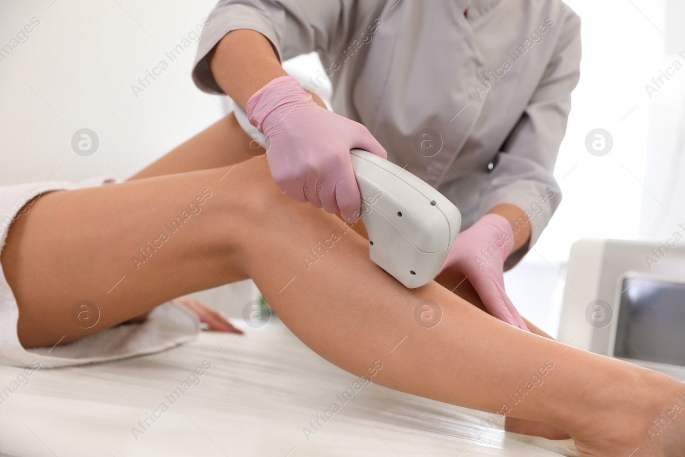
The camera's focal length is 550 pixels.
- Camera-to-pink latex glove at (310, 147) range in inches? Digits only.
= 20.9
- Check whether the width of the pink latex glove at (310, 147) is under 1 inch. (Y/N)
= N
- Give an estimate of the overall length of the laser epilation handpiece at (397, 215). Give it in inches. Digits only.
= 9.0
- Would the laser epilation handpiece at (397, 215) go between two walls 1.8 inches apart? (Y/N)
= N
